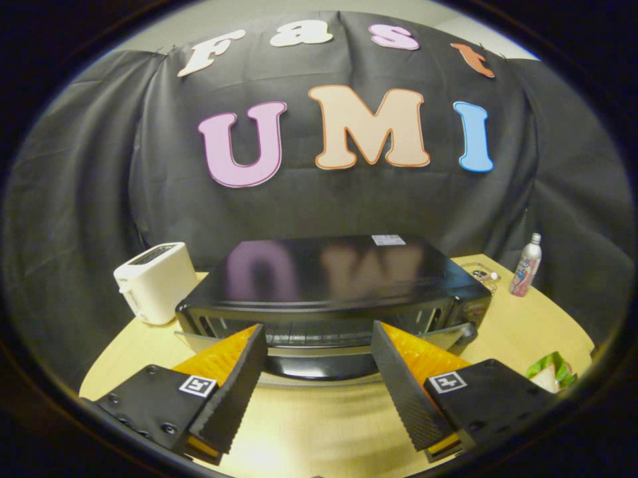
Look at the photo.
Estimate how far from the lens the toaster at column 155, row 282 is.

Somewhere near 35.4 centimeters.

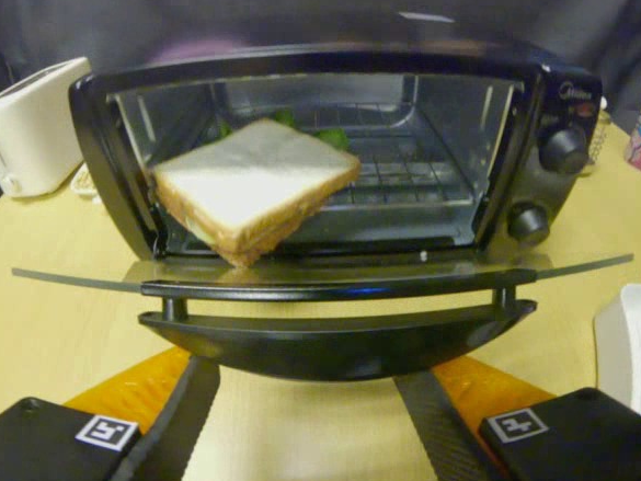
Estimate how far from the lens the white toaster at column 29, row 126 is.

Somewhere near 31.0 centimeters.

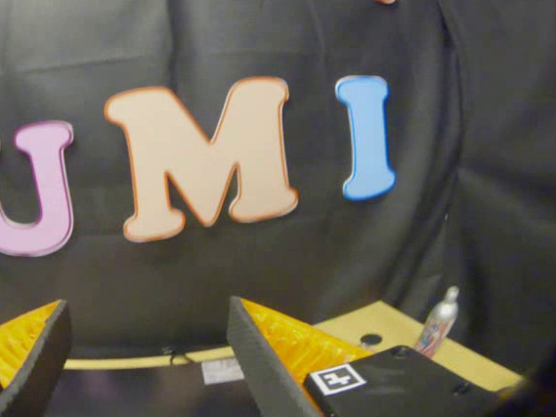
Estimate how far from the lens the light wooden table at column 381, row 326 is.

Somewhere near 71.2 centimeters.

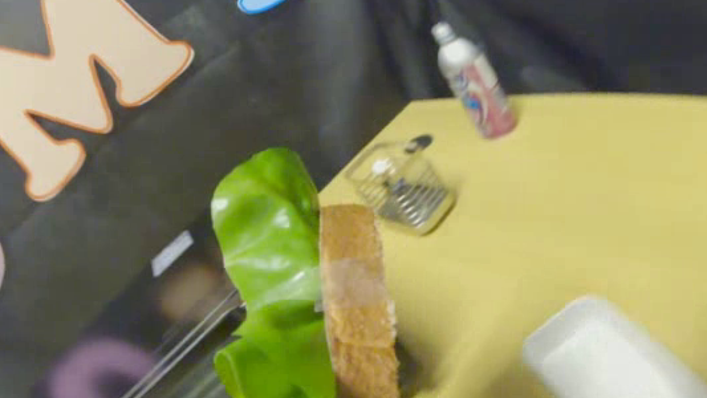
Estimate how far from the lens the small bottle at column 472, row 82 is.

Somewhere near 55.3 centimeters.

